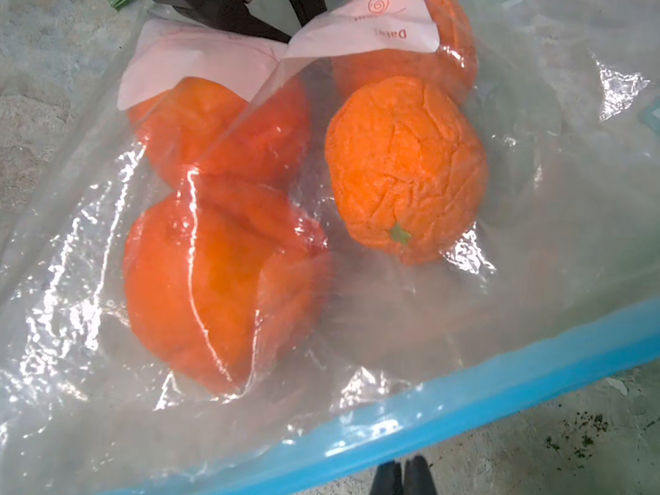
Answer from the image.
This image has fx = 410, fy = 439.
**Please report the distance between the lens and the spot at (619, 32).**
8.8 inches.

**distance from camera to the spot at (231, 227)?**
5.5 inches.

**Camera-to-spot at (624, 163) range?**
7.6 inches.

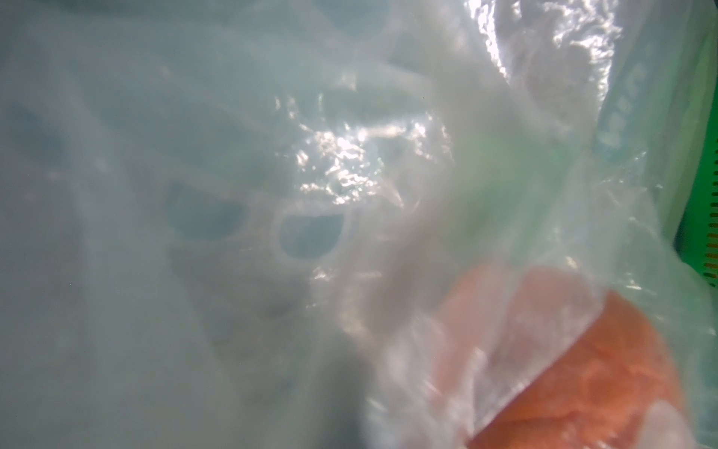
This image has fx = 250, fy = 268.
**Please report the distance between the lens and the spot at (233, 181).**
2.5 inches.

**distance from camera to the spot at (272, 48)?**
2.4 inches.

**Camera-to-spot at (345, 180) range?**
2.7 inches.

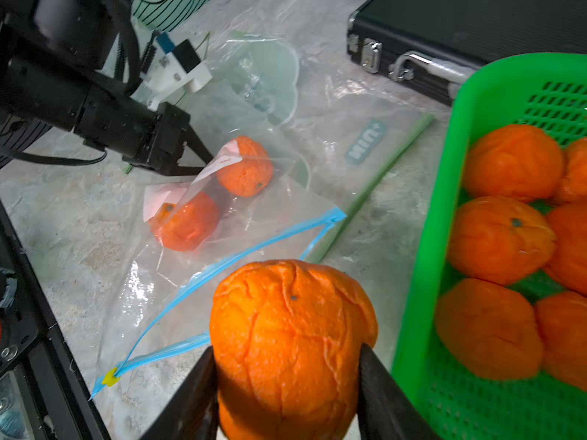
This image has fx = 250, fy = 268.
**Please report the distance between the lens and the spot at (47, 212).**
14.4 inches.

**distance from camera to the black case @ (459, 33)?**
11.9 inches.

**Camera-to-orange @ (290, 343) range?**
3.1 inches.

